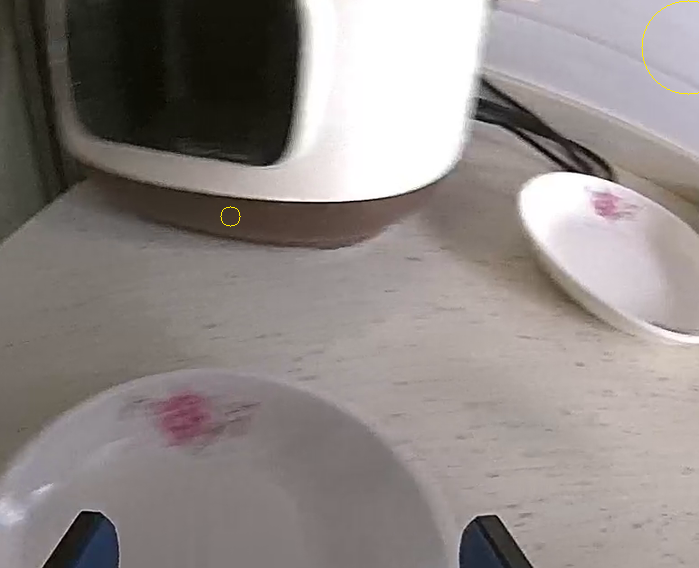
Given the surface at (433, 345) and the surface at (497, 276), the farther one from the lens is the surface at (497, 276).
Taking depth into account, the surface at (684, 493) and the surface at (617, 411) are 4.9 cm apart.
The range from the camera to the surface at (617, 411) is 22.1 cm.
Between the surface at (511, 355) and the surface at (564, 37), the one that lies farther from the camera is the surface at (564, 37).
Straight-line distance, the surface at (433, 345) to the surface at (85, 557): 17.3 cm.
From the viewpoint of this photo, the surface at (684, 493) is 19.6 cm away.
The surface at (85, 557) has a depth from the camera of 8.3 cm.
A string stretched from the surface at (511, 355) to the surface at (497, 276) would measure 5.1 cm.
